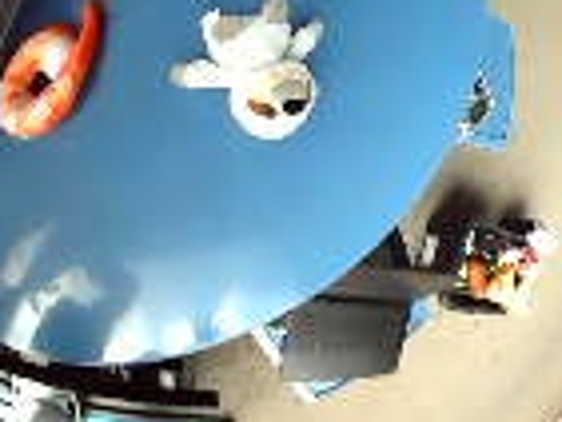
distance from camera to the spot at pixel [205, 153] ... 35.5 centimetres
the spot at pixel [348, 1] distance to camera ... 35.3 centimetres
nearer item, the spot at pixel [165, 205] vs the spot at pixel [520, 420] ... the spot at pixel [165, 205]
